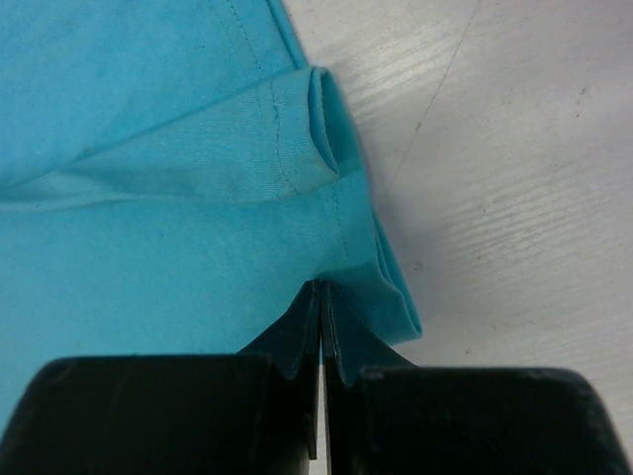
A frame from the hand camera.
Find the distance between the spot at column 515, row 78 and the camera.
~119 mm
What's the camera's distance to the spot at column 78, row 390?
~32 mm
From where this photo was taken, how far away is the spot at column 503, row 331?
~143 mm
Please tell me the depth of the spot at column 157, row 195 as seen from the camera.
~144 mm
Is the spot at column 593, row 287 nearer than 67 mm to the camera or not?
no
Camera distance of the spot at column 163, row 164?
~142 mm
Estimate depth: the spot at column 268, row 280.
~156 mm
